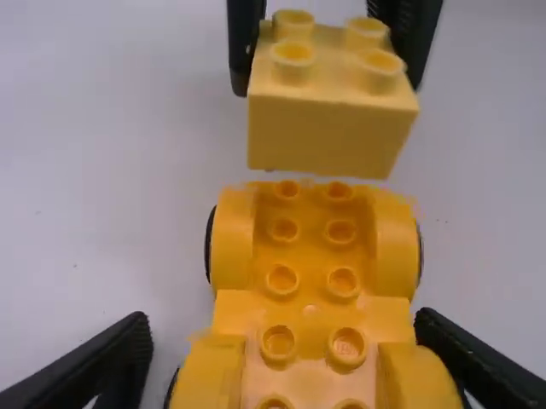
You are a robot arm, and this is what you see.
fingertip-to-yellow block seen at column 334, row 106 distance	6 cm
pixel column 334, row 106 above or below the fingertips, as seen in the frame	above
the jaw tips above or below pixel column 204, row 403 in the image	above
